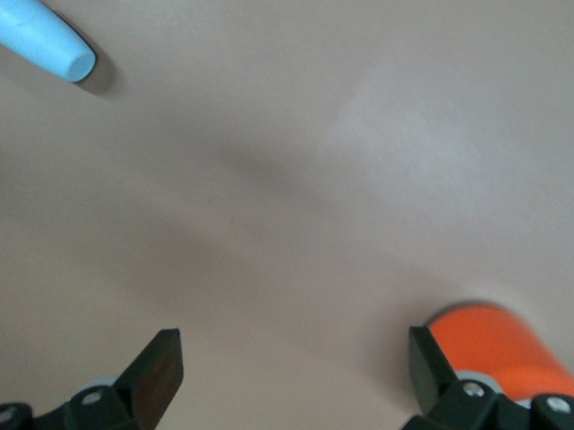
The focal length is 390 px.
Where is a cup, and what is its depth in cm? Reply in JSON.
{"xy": [45, 36], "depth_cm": 48.2}
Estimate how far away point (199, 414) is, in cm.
60.9
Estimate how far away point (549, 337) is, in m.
0.549
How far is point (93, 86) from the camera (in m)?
0.549
